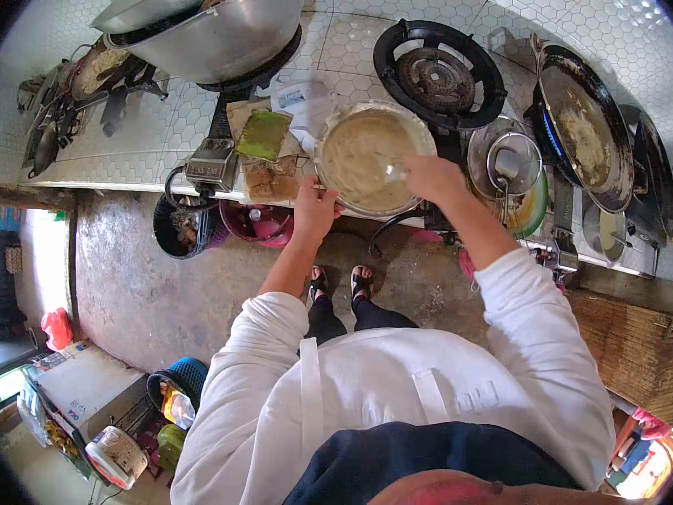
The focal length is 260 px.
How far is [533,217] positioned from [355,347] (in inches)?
23.82

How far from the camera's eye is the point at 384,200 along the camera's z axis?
19.64 inches

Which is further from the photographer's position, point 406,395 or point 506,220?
point 506,220

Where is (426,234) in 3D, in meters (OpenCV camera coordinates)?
(0.380, -0.074, 1.048)

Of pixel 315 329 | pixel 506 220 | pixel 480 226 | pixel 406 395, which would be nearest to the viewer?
pixel 406 395

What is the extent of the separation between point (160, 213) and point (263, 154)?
78.6 cm

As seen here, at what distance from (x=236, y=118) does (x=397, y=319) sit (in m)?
1.09

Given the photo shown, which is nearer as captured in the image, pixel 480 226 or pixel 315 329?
pixel 480 226

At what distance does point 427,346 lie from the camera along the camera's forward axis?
0.26m

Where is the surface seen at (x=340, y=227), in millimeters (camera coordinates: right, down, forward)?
(22, -125, 1265)

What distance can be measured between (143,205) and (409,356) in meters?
1.67

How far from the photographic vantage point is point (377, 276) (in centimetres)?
124.1

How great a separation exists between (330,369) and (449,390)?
122mm

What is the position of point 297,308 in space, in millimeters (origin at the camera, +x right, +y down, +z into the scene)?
(-57, 82, 371)

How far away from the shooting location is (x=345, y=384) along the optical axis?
0.23m

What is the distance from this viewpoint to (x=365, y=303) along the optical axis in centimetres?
118.9

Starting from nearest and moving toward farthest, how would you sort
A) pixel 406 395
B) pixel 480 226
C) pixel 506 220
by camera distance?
pixel 406 395 < pixel 480 226 < pixel 506 220

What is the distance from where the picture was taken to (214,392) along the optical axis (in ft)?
0.79

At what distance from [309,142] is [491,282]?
457mm

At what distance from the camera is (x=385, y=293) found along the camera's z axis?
1.25m

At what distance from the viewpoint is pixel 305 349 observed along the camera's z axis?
0.28 m

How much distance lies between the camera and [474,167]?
1.677ft

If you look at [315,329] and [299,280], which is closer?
[299,280]
